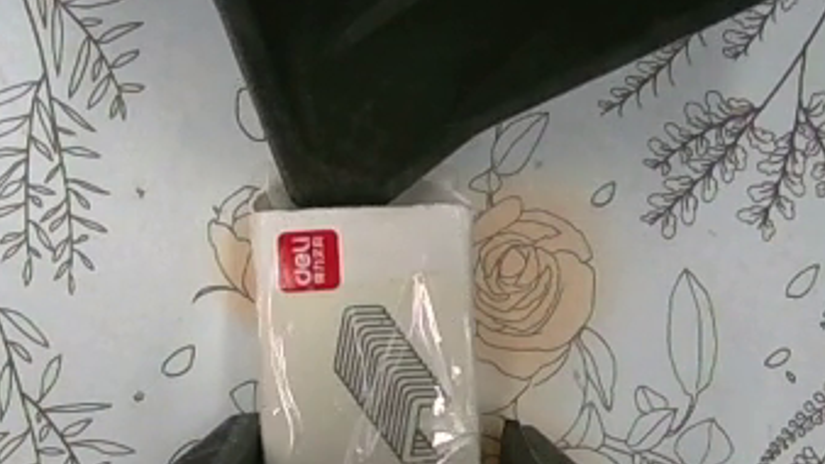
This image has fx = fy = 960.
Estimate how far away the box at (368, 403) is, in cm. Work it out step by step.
Real span ≈ 2.9 cm
Opposite edges: (262, 409), (474, 399)
Apparent span = √((474 − 262)² + (409 − 399)²) = 212 px
Distance = focal length × real span ÷ apparent span = 960 × 2.9 ÷ 212 = 13.1 cm
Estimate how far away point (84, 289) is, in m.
0.147
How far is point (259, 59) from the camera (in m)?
0.107
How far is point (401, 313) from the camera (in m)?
0.131
